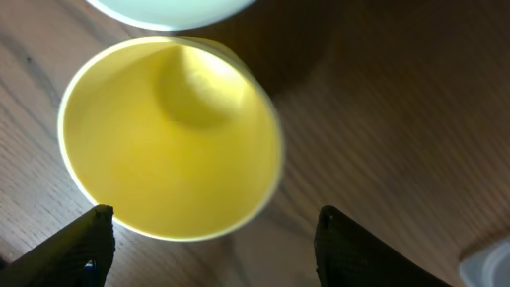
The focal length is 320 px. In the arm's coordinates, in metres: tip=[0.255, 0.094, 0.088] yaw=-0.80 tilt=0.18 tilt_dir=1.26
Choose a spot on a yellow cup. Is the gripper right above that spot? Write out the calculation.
Yellow cup: pixel (171, 140)
Spot straight below the gripper: (221, 119)
Error right in the image ≈ -0.027 m
Error up in the image ≈ -0.007 m
Image right, in the arm's axes = (cos(yaw), sin(yaw)) = (cos(-0.80), sin(-0.80)) = (0.697, -0.717)
Image up, in the arm's axes = (-sin(yaw), cos(yaw)) = (0.717, 0.697)
Move = error right * image right + error up * image up = -0.027 * (0.697, -0.717) + (-0.007) * (0.717, 0.697) = (-0.024, 0.014) m
New position = tip + move = (0.255, 0.094) + (-0.024, 0.014) = (0.231, 0.108) m
Length of the move = sqrt((-0.024)^2 + 0.014^2) = 0.028 m
Lined up (within 0.02 m)? 0.028 >= 0.02, so no
